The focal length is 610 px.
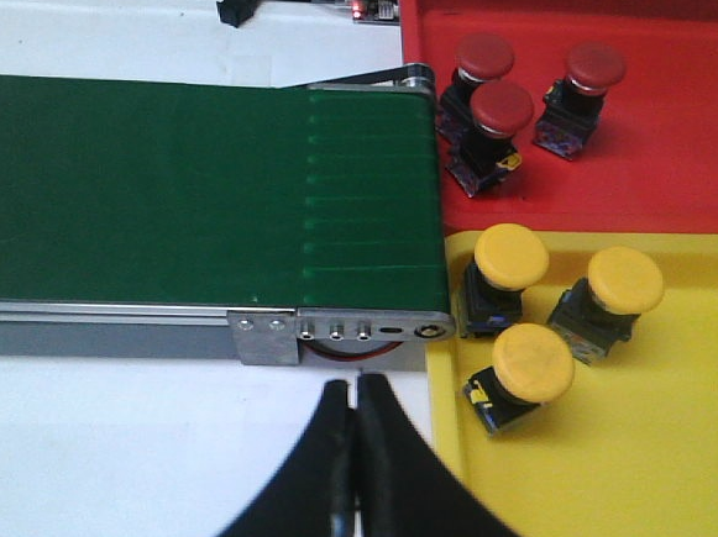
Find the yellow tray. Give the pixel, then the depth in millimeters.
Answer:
(651, 472), 335 millimeters

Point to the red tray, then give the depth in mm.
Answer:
(676, 162), 446 mm

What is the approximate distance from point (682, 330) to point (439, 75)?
0.829 ft

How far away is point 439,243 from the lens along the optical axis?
0.32 metres

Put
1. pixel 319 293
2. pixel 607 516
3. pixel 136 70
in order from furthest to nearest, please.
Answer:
1. pixel 136 70
2. pixel 607 516
3. pixel 319 293

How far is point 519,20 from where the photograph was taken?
0.51m

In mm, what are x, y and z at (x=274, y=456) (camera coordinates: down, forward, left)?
(102, 332, 46)

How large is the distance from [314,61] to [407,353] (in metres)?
0.25

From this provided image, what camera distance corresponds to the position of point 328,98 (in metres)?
0.37

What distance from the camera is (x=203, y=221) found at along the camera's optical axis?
0.32 m

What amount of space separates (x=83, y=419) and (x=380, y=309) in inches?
6.98

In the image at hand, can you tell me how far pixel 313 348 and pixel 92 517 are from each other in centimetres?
14.3

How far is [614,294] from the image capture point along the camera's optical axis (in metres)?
0.30

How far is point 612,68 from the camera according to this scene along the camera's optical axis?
382mm

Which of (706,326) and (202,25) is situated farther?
(202,25)

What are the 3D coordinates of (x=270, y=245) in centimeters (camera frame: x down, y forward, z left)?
(-1.2, 31.5, 4.6)

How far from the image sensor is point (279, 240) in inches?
12.48

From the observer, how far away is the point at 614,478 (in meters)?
0.33

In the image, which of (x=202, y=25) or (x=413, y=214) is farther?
(x=202, y=25)
